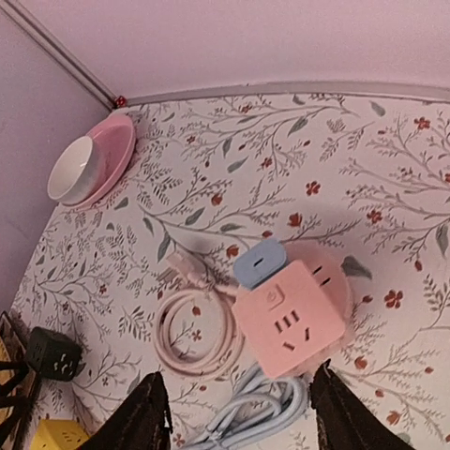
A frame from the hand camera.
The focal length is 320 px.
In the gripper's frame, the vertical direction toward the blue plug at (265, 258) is down.
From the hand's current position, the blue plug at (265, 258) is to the right.
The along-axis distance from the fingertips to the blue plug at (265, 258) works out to 142 mm.
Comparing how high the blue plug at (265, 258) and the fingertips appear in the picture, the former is higher.
